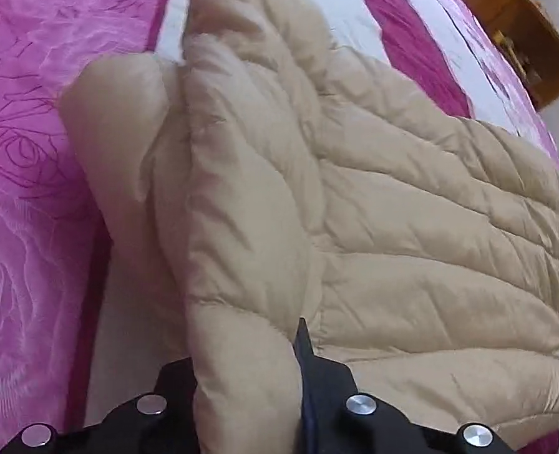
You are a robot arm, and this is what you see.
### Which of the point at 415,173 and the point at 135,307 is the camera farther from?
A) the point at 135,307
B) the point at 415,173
B

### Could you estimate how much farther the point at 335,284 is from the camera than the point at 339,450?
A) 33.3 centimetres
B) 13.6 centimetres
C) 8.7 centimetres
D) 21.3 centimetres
C

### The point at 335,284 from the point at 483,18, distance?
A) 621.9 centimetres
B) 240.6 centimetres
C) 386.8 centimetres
B

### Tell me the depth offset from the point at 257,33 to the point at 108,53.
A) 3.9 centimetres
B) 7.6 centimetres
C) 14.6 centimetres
B

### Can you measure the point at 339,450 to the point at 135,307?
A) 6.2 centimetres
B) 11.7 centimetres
B

